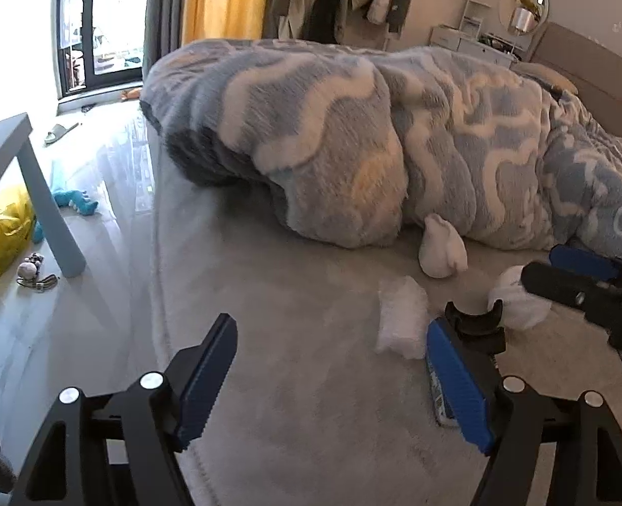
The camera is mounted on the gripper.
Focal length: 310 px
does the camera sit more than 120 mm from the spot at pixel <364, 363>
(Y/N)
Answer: Y
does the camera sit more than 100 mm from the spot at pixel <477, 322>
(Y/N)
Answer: Y
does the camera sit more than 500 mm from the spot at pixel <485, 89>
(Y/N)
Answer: N
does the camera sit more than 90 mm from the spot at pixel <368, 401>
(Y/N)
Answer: Y
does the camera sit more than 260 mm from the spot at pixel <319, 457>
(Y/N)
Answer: N
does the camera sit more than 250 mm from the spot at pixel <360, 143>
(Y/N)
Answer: N
